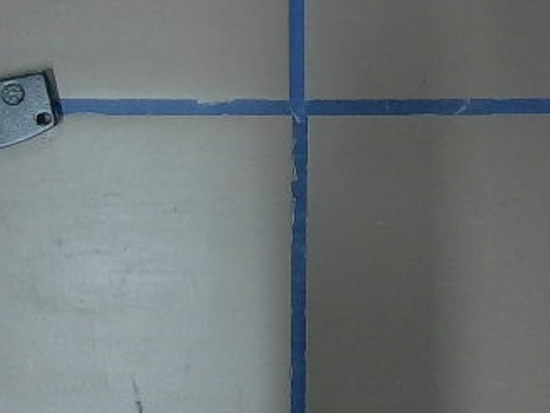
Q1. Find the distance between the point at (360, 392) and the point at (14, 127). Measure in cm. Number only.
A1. 27.6

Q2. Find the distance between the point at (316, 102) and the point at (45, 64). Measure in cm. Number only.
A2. 17.0

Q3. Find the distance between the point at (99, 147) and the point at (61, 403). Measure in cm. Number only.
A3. 16.8

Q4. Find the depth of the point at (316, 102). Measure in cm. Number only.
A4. 48.3

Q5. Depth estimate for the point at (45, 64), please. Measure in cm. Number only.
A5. 47.4

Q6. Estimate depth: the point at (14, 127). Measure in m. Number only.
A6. 0.470

